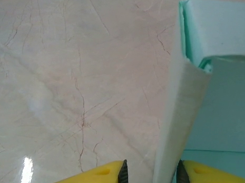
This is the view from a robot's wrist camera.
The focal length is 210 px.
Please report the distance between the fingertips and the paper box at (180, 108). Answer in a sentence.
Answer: The straight-line distance between the gripper tips and the paper box at (180, 108) is 4.7 cm.
